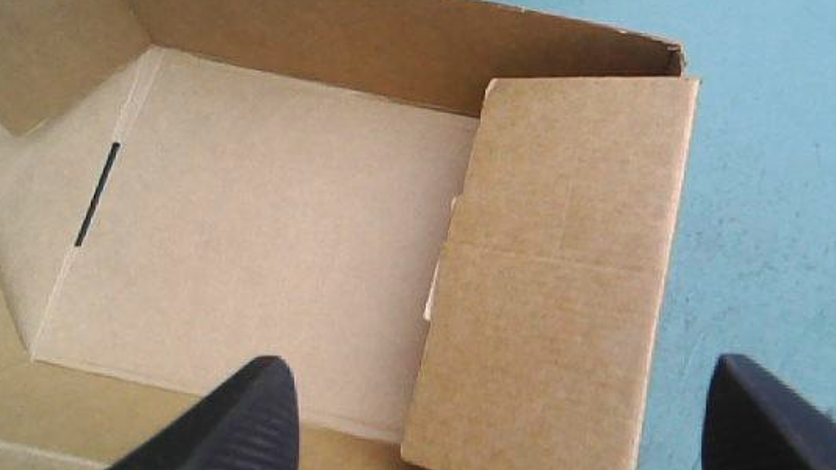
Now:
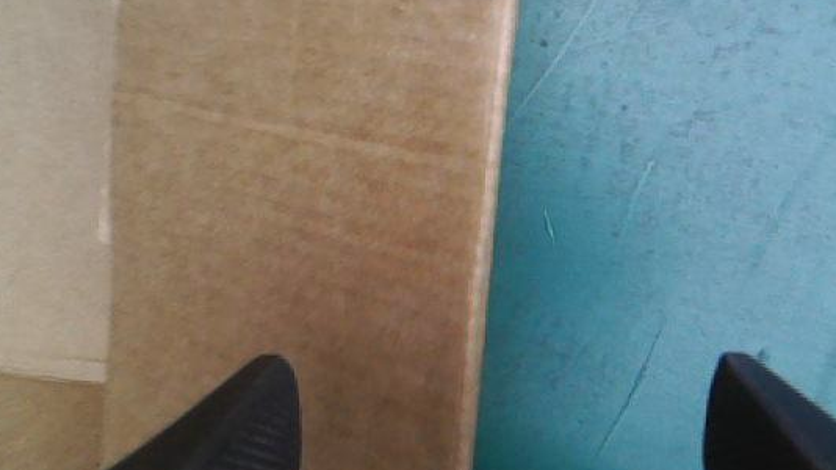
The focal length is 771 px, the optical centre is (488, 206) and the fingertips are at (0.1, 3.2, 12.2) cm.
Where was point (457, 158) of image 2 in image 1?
[647, 273]
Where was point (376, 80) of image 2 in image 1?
[607, 240]
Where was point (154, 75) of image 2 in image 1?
[474, 235]
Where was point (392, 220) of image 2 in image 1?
[611, 300]
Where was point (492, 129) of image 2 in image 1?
[665, 261]
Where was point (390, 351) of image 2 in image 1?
[606, 360]
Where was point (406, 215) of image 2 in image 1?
[619, 298]
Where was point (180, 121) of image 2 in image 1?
[488, 257]
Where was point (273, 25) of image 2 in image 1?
[551, 214]
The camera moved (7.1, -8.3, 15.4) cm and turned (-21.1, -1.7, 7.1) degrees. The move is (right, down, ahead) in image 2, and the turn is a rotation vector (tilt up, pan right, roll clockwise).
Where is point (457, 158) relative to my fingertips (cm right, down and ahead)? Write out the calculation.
Same point in image 1: (647, 273)
Lens distortion: small
Corrected for the turn = (647, 273) rotated by (21.1, 1.7, -7.1) degrees = (668, -40)
Parallax in x = 668 − 457 = 211 px
Pixels from centre = 668 − 488 = 180 px
Depth = (focal length × move right − pixels from centre × move ahead) ÷ parallax = (771 × 7.1 − 180 × 15.4) ÷ 211 = (5474.1 − 2772) ÷ 211 = 2702.1 ÷ 211 = 12.8 cm
Right of the camera = (x − centre x) × depth ÷ focal length = (457 − 488) × 12.8 ÷ 771 = -0.5 cm
Down from the camera = (y − centre y) × depth ÷ focal length = (158 − 206) × 12.8 ÷ 771 = -0.8 cm
Offset = (right, down, depth) − fingertips = (-0.5, -0.8, 12.8) − (0.1, 3.2, 12.2) = (-0.6, -4.0, 0.6) cm
Would the fingertips close on that exact spot? no
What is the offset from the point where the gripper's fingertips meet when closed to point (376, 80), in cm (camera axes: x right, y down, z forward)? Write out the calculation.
Same point in image 1: (607, 240)
Lens distortion: small
Corrected for the turn = (607, 240) rotated by (21.1, 1.7, -7.1) degrees = (623, -71)
Parallax in x = 623 − 376 = 247 px
Pixels from centre = 623 − 488 = 135 px
Depth = (focal length × move right − pixels from centre × move ahead) ÷ parallax = (771 × 7.1 − 135 × 15.4) ÷ 247 = (5474.1 − 2079) ÷ 247 = 3395.1 ÷ 247 = 13.7 cm
Right of the camera = (x − centre x) × depth ÷ focal length = (376 − 488) × 13.7 ÷ 771 = -2.0 cm
Down from the camera = (y − centre y) × depth ÷ focal length = (80 − 206) × 13.7 ÷ 771 = -2.2 cm
Offset = (right, down, depth) − fingertips = (-2.0, -2.2, 13.7) − (0.1, 3.2, 12.2) = (-2.1, -5.4, 1.5) cm
Would the fingertips close on that exact spot? no
